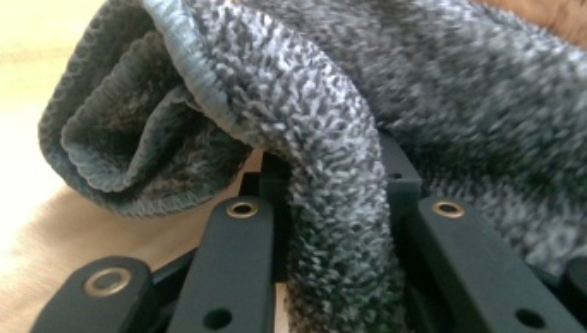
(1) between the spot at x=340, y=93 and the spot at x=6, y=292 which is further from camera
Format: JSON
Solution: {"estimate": "spot at x=6, y=292"}
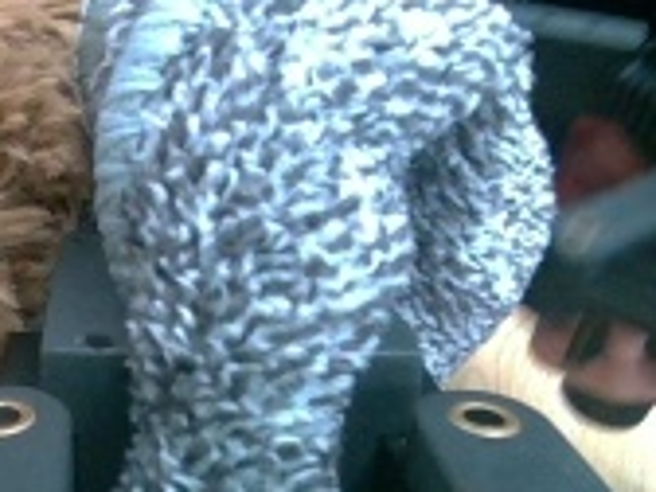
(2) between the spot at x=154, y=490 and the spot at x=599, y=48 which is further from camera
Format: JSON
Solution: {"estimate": "spot at x=599, y=48"}
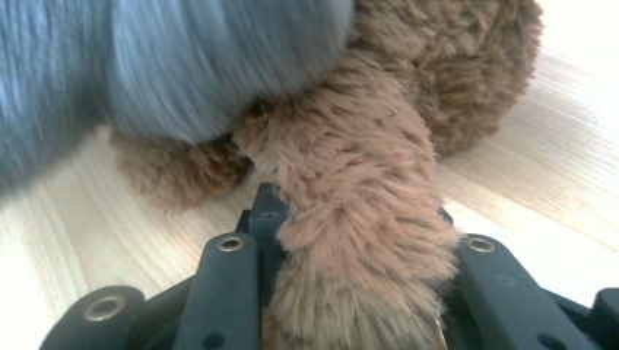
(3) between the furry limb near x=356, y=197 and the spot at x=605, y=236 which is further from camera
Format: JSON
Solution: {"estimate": "spot at x=605, y=236"}
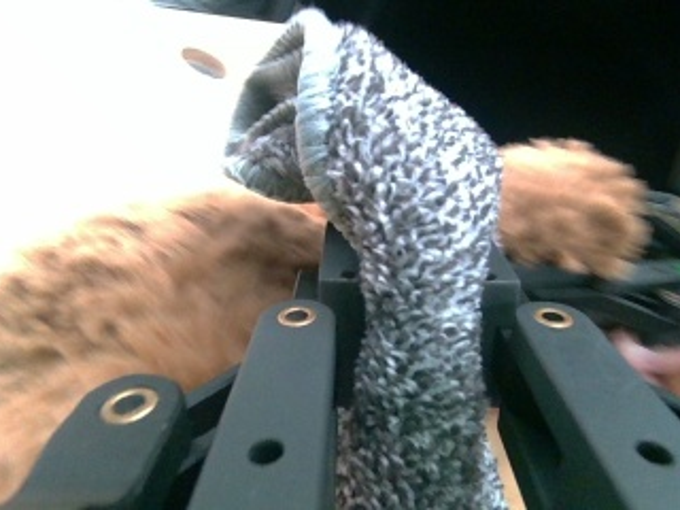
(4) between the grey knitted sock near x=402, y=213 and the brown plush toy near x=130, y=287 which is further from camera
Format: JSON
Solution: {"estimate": "brown plush toy"}
